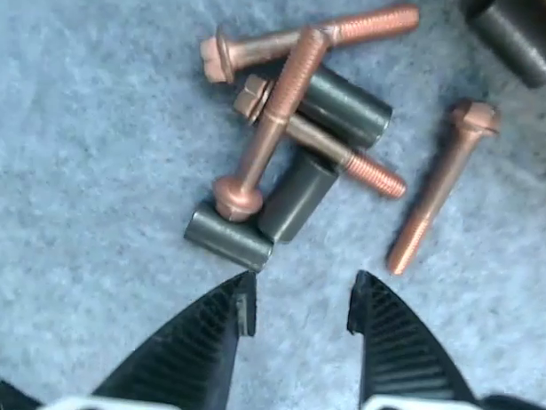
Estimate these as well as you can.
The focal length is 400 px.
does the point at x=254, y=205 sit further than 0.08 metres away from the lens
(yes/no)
Yes.
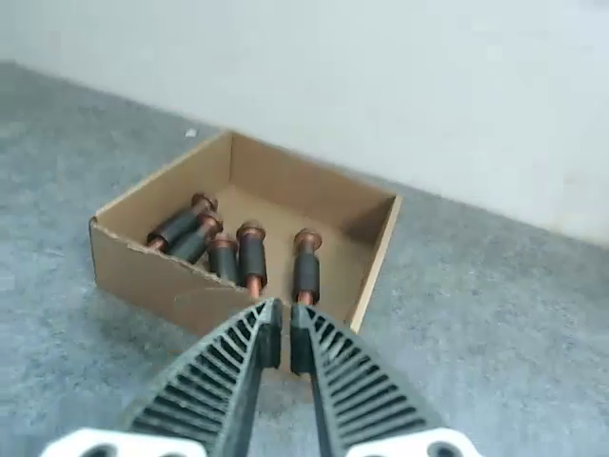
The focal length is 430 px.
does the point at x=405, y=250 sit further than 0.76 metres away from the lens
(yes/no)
No.
